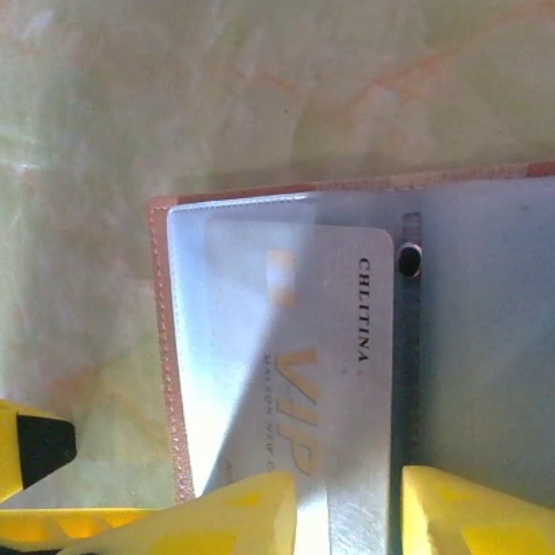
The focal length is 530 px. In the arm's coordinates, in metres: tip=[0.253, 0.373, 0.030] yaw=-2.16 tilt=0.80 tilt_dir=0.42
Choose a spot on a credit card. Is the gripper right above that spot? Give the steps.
Credit card: pixel (308, 354)
Spot straight below the gripper: (368, 484)
Offset right in the picture: about -0.013 m
Offset up in the picture: about 0.023 m
Picture right, in the arm's axes = (cos(yaw), sin(yaw)) = (cos(-2.16), sin(-2.16)) = (-0.556, -0.831)
Picture up, in the arm's axes = (-sin(yaw), cos(yaw)) = (0.831, -0.556)
Move = offset right * picture right + offset up * picture up = -0.013 * (-0.556, -0.831) + 0.023 * (0.831, -0.556) = (0.026, -0.002) m
New position = tip + move = (0.253, 0.373) + (0.026, -0.002) = (0.279, 0.371) m
Distance to move = sqrt(0.026^2 + (-0.002)^2) = 0.026 m
Lined up (within 0.02 m)? 0.026 >= 0.02, so no
